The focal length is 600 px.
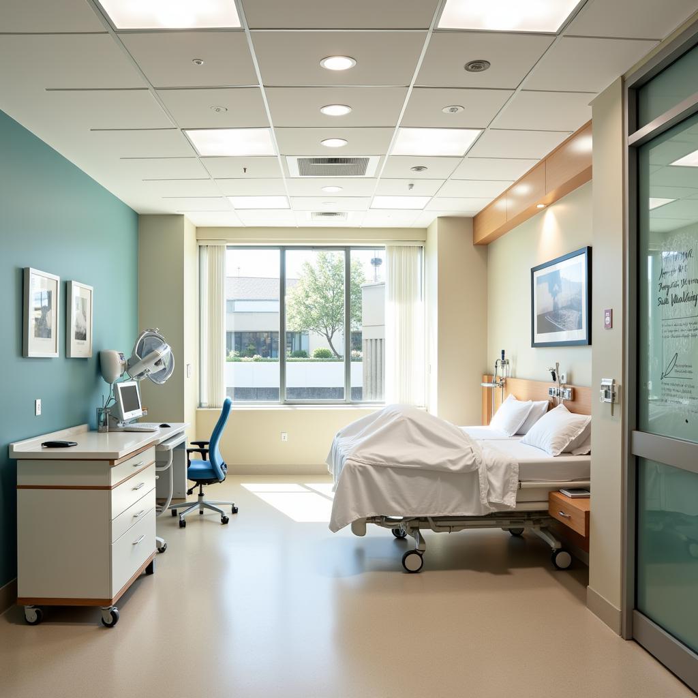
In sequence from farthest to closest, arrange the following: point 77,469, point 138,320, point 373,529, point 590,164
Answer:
point 138,320 → point 373,529 → point 590,164 → point 77,469

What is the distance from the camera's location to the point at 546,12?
2572 millimetres

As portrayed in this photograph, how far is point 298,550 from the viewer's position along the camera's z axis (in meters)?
4.31

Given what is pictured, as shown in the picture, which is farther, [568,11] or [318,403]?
[318,403]

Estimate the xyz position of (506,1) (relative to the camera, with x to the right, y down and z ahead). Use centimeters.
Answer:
(66, -146, 253)

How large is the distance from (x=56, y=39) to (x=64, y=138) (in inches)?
52.8

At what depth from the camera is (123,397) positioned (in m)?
4.68

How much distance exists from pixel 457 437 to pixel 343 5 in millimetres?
2625

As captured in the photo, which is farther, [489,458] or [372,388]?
[372,388]

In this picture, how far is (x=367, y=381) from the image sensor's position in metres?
7.22

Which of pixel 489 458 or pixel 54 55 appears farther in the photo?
pixel 489 458

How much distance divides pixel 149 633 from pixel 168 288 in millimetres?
3986

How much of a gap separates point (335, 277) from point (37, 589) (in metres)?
4.94

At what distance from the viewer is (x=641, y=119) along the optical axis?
2949 mm

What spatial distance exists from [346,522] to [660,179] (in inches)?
101

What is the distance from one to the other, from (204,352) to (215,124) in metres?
3.62

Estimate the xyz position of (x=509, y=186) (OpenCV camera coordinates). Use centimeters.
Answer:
(140, -142, 523)

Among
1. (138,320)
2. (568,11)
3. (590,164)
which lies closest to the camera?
(568,11)

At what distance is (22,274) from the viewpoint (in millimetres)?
3689

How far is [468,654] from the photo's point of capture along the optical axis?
2824 mm

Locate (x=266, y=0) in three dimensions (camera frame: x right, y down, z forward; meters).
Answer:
(-0.33, -1.40, 2.42)

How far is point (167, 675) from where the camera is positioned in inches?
103

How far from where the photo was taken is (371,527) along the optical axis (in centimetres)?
491
